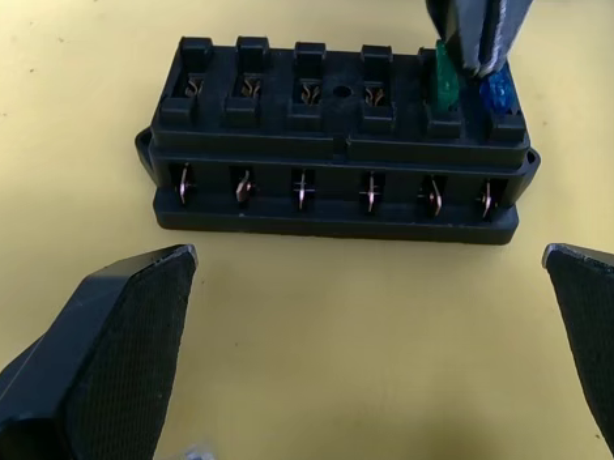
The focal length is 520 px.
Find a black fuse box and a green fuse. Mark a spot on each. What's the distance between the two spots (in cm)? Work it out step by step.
Black fuse box: pixel (306, 140), depth ≈ 12.1 cm
Green fuse: pixel (446, 81), depth ≈ 12.2 cm
Gap across the image ≈ 3.6 cm
Depth gap = 12.2 - 12.1 = 0.1 cm
Distance = √(gap across the image² + depth gap²) = √(3.6² + 0.1²) = 3.6 cm
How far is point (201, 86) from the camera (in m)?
0.131
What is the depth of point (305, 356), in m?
0.117
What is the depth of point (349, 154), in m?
0.123
